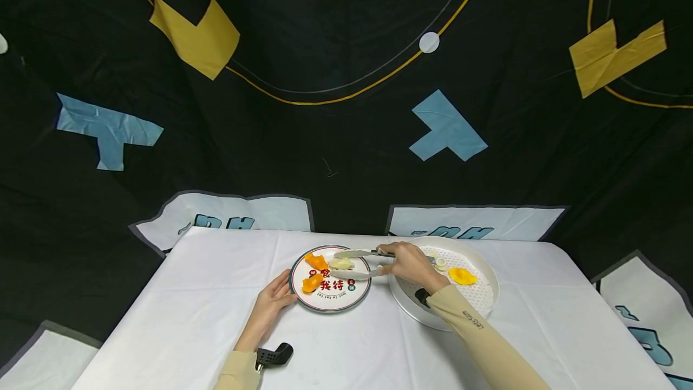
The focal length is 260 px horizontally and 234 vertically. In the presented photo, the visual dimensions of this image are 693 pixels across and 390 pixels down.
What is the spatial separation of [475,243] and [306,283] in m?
0.449

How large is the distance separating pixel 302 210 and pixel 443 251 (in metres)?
0.368

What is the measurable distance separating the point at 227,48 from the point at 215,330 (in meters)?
0.536

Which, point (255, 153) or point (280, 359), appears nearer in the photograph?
point (280, 359)

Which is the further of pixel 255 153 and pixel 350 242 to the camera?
pixel 350 242

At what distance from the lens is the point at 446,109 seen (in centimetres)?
43.8

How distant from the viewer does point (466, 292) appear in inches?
22.81

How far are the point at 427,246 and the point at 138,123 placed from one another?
668 mm

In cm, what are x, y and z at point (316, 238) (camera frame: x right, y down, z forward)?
(-9.7, 13.0, 69.2)

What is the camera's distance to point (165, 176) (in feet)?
1.775

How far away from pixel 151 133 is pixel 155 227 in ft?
0.793

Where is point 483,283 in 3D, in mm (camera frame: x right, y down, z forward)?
(293, 224, 595)

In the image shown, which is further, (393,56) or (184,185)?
(184,185)

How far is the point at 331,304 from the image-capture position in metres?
0.542

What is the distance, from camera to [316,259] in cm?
60.7

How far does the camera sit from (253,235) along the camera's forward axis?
2.250 ft

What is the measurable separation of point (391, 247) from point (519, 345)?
310 millimetres

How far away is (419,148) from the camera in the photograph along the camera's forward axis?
0.494 m

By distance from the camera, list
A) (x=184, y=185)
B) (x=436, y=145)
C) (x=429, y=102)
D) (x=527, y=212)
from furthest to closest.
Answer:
(x=527, y=212)
(x=184, y=185)
(x=436, y=145)
(x=429, y=102)

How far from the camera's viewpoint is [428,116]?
17.63 inches

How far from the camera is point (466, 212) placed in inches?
25.06

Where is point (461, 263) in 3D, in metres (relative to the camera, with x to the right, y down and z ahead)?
(0.262, 0.187, 0.640)

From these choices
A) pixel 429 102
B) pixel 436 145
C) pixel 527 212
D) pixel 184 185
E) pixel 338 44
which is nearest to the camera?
pixel 338 44
